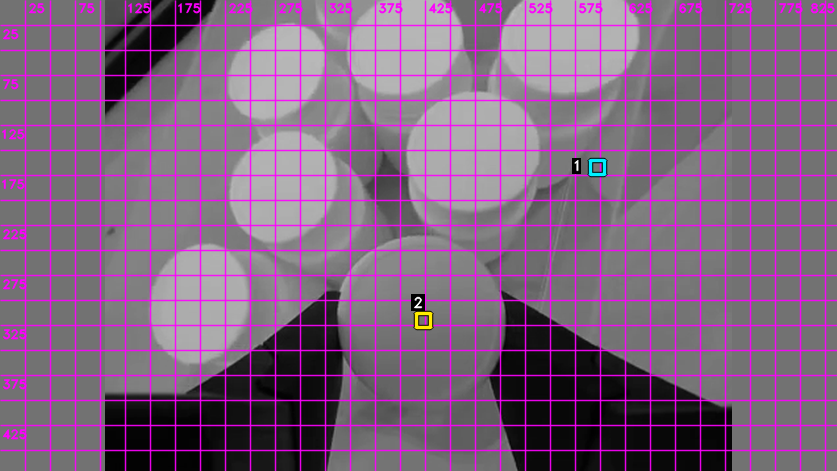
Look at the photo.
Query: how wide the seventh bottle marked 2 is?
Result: Probably around 3.5 cm.
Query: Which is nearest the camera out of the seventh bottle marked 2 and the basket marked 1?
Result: I'd say the seventh bottle.
